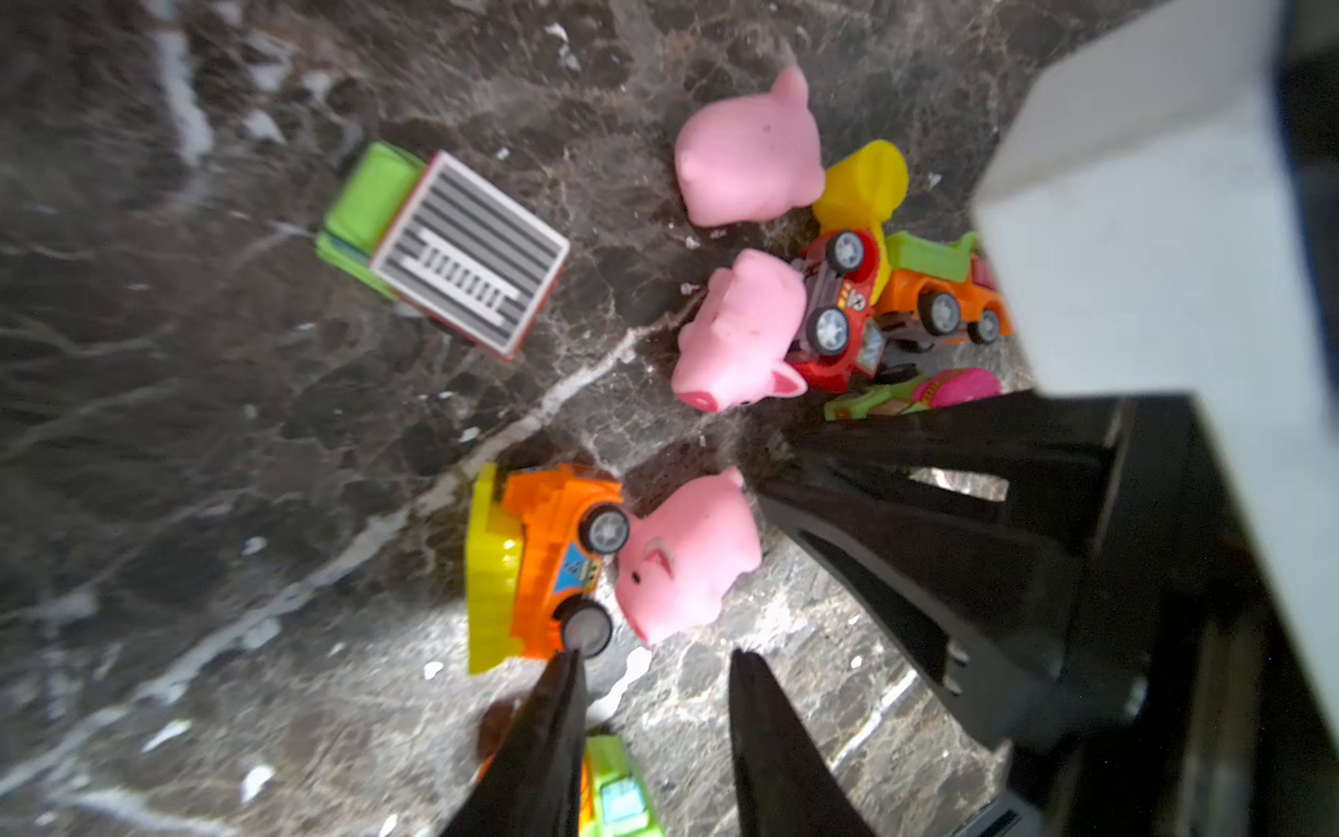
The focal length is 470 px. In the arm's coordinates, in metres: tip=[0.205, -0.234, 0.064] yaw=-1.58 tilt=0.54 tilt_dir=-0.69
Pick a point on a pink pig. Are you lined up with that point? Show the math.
Pink pig: at (685, 553)
Spot straight below the gripper: (616, 604)
Gap right in the image ~ 0.017 m
Gap up in the image ~ 0.013 m
Image right, in the arm's axes = (cos(yaw), sin(yaw)) = (cos(-1.58), sin(-1.58)) = (-0.009, -1.000)
Image up, in the arm's axes = (-sin(yaw), cos(yaw)) = (1.000, -0.009)
Move = gap right * image right + gap up * image up = 0.017 * (-0.009, -1.000) + 0.013 * (1.000, -0.009) = (0.013, -0.017) m
Target = tip + move = (0.205, -0.234) + (0.013, -0.017) = (0.218, -0.251) m
Length of the move = sqrt(0.013**2 + (-0.017)**2) = 0.021 m
Lined up (within 0.02 m)? 0.021 >= 0.02, so no
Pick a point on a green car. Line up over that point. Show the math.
Green car: at (388, 172)
Spot straight below the gripper: (616, 604)
Gap right in the image ~ -0.049 m
Gap up in the image ~ 0.094 m
Image right, in the arm's axes = (cos(yaw), sin(yaw)) = (cos(-1.58), sin(-1.58)) = (-0.009, -1.000)
Image up, in the arm's axes = (-sin(yaw), cos(yaw)) = (1.000, -0.009)
Move = gap right * image right + gap up * image up = -0.049 * (-0.009, -1.000) + 0.094 * (1.000, -0.009) = (0.094, 0.048) m
Target = tip + move = (0.205, -0.234) + (0.094, 0.048) = (0.299, -0.186) m
Length of the move = sqrt(0.094**2 + 0.048**2) = 0.106 m
Lined up before moving (within 0.02 m)? 0.106 >= 0.02, so no
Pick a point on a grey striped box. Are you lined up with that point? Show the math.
Grey striped box: at (467, 257)
Spot straight below the gripper: (616, 604)
Gap right in the image ~ -0.034 m
Gap up in the image ~ 0.078 m
Image right, in the arm's axes = (cos(yaw), sin(yaw)) = (cos(-1.58), sin(-1.58)) = (-0.009, -1.000)
Image up, in the arm's axes = (-sin(yaw), cos(yaw)) = (1.000, -0.009)
Move = gap right * image right + gap up * image up = -0.034 * (-0.009, -1.000) + 0.078 * (1.000, -0.009) = (0.078, 0.033) m
Target = tip + move = (0.205, -0.234) + (0.078, 0.033) = (0.283, -0.201) m
Length of the move = sqrt(0.078**2 + 0.033**2) = 0.085 m
Lined up (within 0.02 m)? 0.085 >= 0.02, so no
